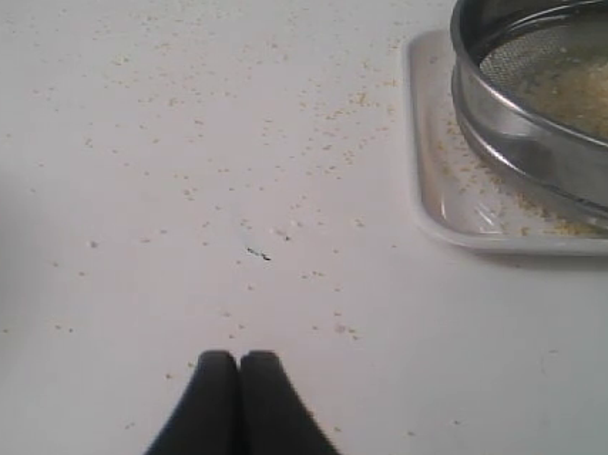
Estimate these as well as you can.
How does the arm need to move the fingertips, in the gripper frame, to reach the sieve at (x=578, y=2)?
20.5 centimetres to the right, then 4.4 centimetres up, then 33.2 centimetres forward
